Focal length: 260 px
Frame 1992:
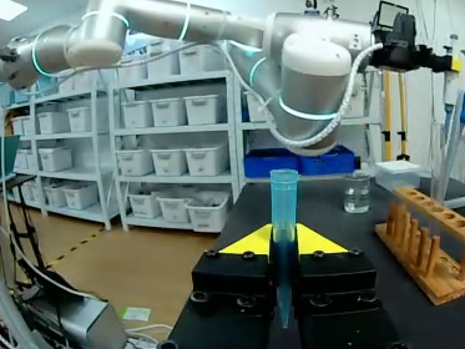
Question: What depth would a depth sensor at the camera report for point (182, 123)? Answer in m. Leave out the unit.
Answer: 2.23

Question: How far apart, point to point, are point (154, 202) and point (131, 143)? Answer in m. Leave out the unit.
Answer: 0.79

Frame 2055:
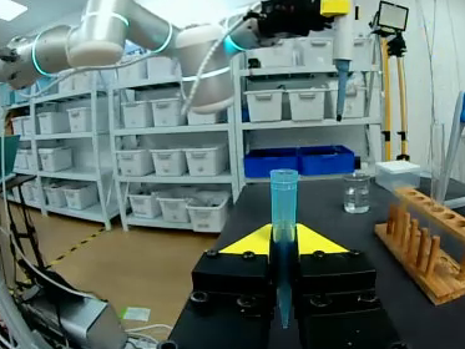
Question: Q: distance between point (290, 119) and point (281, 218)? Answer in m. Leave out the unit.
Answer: 1.89

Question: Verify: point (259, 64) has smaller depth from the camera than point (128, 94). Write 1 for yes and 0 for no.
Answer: 1

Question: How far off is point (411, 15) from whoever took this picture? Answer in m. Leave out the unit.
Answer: 1.94

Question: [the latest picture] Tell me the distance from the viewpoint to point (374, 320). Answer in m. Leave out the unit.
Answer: 0.08

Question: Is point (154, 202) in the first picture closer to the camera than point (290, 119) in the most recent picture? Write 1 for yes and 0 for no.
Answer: 0

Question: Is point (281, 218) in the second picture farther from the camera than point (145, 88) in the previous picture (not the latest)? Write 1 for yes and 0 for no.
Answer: 0

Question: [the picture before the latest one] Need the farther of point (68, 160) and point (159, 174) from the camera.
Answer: point (68, 160)

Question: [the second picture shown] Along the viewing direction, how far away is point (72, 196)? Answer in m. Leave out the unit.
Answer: 2.59

